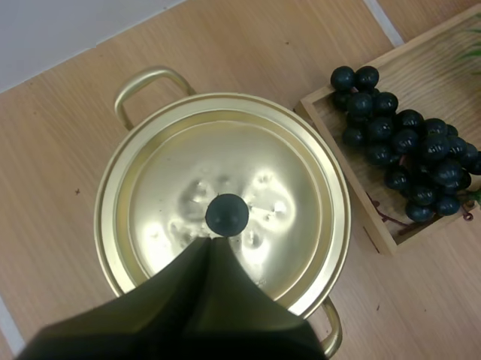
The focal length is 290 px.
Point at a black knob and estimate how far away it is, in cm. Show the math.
Location: (227, 214)
Opposite edges: (209, 205), (246, 224)
Apparent span = sqrt((246 - 209)**2 + (224 - 205)**2) = 42 px
Physical span ~ 2.5 cm
Distance from the camera = focal length * physical span / apparent span = 290 * 2.5 / 42 = 17.3 cm
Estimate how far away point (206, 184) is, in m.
0.197
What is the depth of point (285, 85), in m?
0.284
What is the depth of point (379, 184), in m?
0.270
